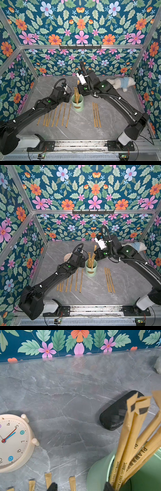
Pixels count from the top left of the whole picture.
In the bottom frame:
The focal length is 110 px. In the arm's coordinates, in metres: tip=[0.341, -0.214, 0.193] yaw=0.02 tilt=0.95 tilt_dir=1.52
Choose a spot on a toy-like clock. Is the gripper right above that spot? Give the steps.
Toy-like clock: at (3, 443)
Going straight down, the gripper lands at: (74, 486)
Gap right in the picture ~ -0.165 m
Gap up in the picture ~ 0.080 m
Picture right, in the arm's axes = (cos(yaw), sin(yaw)) = (cos(0.02), sin(0.02)) = (1.000, 0.020)
Picture up, in the arm's axes = (-sin(yaw), cos(yaw)) = (-0.020, 1.000)
Move = gap right * picture right + gap up * picture up = -0.165 * (1.000, 0.020) + 0.080 * (-0.020, 1.000) = (-0.167, 0.077) m
Target = tip + move = (0.341, -0.214) + (-0.167, 0.077) = (0.174, -0.137) m
Length of the move = sqrt((-0.167)**2 + 0.077**2) = 0.184 m
Lined up (within 0.02 m)? 0.184 >= 0.02, so no
